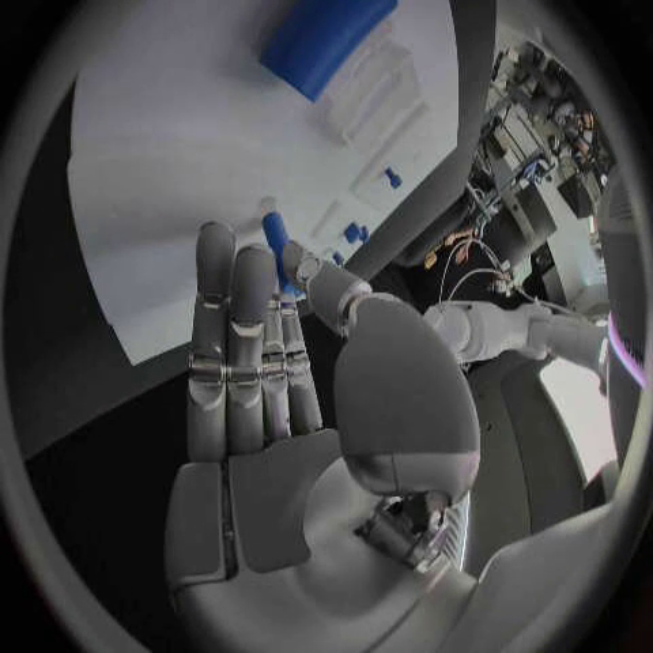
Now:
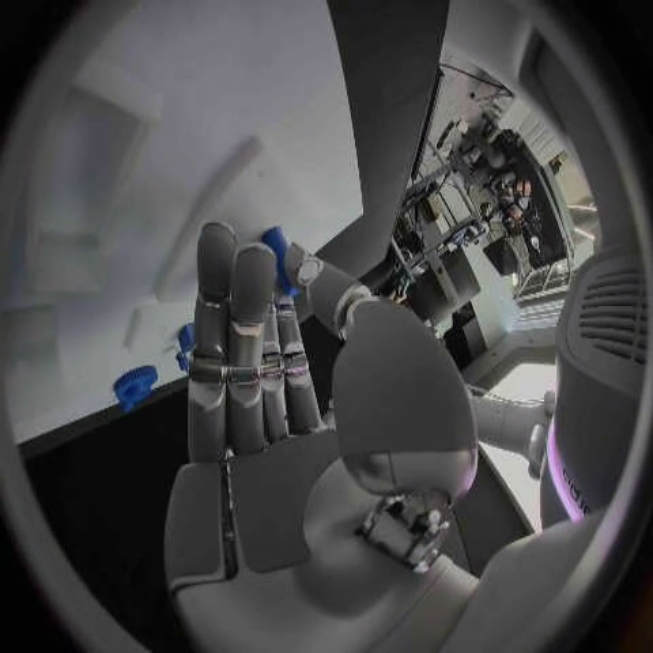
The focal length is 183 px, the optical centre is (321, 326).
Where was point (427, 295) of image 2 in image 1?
[504, 235]
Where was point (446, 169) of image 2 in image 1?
[507, 101]
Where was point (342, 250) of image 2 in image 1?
[438, 180]
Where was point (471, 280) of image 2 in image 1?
[546, 217]
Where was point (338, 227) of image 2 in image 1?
[441, 159]
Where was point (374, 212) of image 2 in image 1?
[461, 148]
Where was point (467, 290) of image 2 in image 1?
[543, 228]
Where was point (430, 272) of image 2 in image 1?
[505, 210]
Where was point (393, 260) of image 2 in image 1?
[467, 201]
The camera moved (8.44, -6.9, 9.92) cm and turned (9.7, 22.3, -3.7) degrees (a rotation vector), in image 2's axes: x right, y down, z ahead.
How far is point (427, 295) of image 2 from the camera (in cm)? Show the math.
Match in image 1: (504, 235)
Lens distortion: too large to triangulate
Depth: about 108.2 cm
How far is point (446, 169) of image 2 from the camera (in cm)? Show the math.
Match in image 1: (507, 101)
Lens distortion: too large to triangulate
Depth: about 84.7 cm
